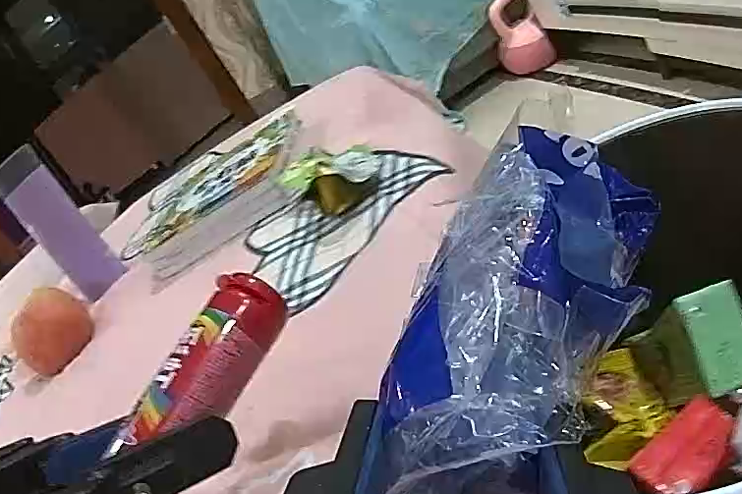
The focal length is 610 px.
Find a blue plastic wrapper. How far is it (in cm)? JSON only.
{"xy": [526, 294], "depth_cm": 12.1}
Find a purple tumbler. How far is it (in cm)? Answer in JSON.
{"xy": [24, 184], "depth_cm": 53.4}
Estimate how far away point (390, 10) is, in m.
1.584
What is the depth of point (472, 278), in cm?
12.4
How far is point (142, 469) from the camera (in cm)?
14.5
